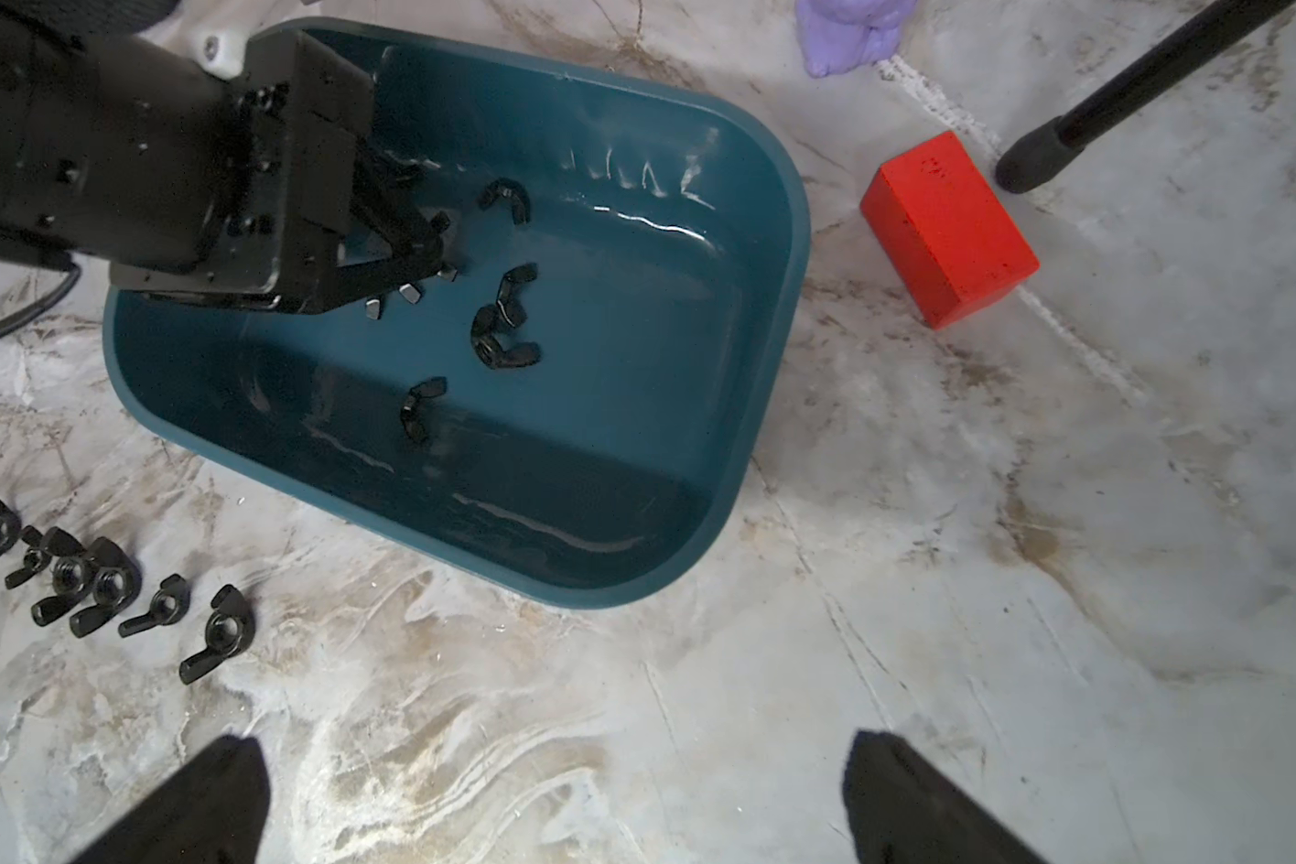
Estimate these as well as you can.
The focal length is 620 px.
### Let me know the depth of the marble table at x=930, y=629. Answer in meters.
Estimated at 0.220 m.

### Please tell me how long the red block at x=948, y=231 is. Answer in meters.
Maybe 0.060 m.

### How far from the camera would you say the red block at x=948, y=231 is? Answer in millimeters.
Roughly 219 mm from the viewpoint.

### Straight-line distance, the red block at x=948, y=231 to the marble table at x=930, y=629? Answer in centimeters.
Approximately 13.3 cm.

